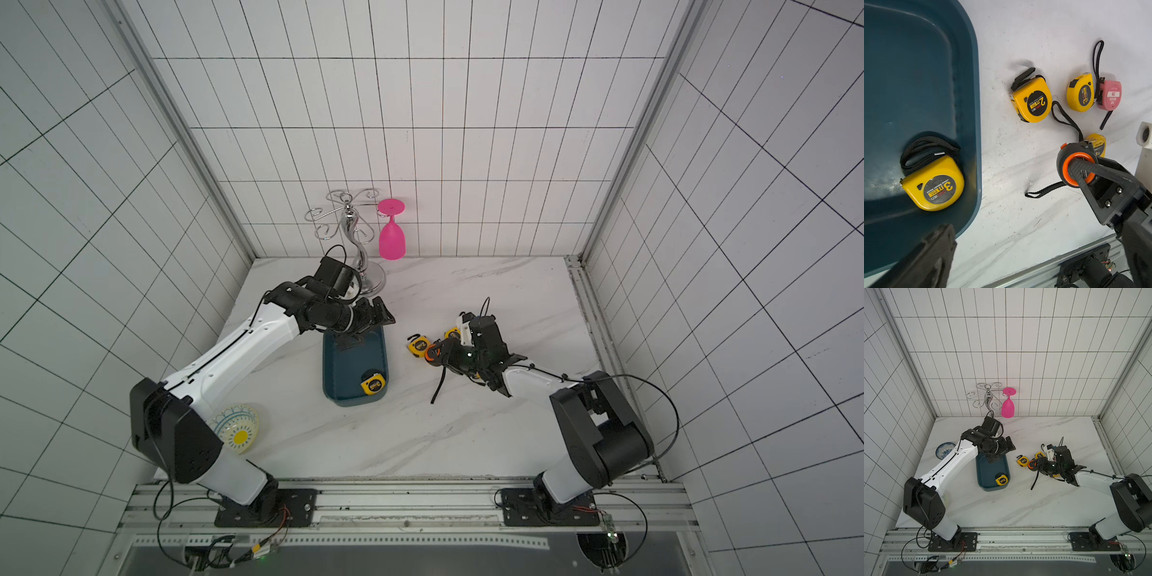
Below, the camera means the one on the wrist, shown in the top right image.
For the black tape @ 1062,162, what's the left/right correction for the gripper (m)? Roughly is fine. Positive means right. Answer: 0.04
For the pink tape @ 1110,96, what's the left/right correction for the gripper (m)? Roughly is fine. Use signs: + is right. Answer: 0.16
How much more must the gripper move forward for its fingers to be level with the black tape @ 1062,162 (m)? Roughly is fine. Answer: 0.14
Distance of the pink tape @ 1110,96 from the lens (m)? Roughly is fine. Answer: 0.37
